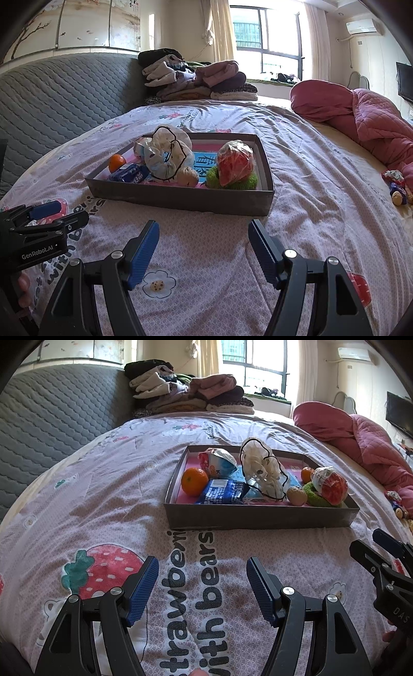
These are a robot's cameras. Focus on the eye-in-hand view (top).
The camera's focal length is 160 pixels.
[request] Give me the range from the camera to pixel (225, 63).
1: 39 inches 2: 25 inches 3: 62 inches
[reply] 1
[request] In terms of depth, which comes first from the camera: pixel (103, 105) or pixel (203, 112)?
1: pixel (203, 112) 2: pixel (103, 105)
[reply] 1
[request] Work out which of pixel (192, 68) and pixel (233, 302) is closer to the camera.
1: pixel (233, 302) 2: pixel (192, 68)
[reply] 1
